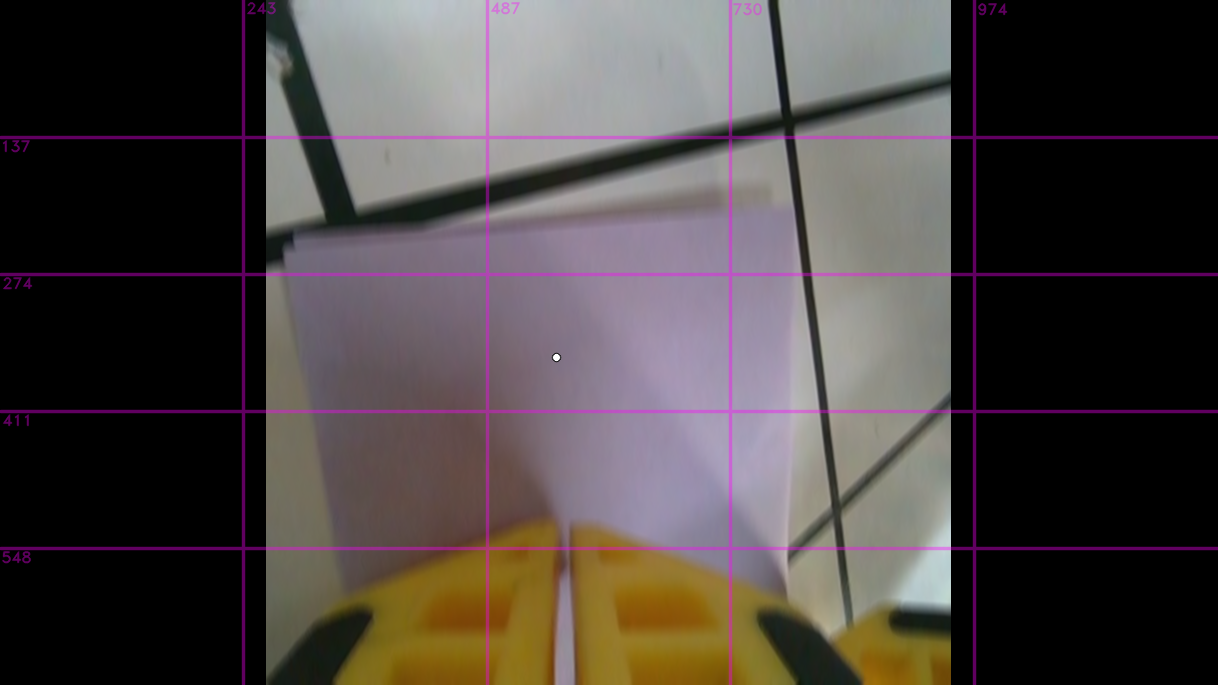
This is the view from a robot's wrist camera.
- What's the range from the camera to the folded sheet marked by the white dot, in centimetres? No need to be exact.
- 9 cm
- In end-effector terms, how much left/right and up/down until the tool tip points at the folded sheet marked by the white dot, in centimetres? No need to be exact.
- 0 cm left, then 3 cm up
